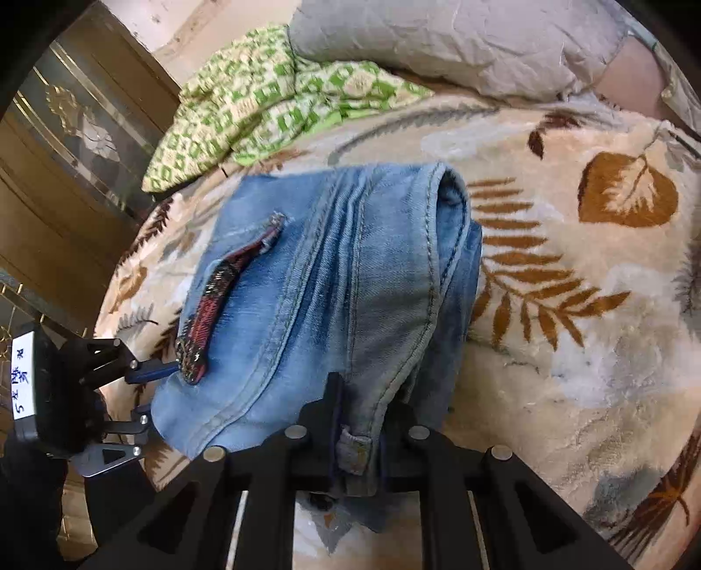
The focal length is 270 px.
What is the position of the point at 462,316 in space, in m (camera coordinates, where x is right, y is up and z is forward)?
(0.058, -0.004, 0.137)

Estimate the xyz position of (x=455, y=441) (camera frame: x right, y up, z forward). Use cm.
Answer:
(5.3, -7.0, 12.1)

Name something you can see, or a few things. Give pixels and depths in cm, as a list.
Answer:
- jeans [333,280]: 12.8 cm
- blanket [570,351]: 11.5 cm
- green quilt [272,105]: 35.5 cm

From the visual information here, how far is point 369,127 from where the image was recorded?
31.1cm

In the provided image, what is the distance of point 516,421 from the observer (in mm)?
112

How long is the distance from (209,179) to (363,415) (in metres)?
0.519

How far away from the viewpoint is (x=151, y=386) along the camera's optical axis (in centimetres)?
23.4

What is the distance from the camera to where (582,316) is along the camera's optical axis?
0.119m

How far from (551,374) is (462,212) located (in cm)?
10.4

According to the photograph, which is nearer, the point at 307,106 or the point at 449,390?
the point at 449,390

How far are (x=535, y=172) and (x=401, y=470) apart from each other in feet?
0.818

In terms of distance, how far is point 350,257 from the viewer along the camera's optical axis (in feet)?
0.419

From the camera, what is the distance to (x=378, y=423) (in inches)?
3.57

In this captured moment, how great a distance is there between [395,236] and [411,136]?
0.732 ft

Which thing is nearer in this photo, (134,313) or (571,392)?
(571,392)

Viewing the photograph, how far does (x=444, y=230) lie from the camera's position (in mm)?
138

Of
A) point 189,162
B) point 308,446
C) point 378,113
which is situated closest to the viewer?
point 308,446

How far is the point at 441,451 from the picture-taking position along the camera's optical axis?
6.7 cm
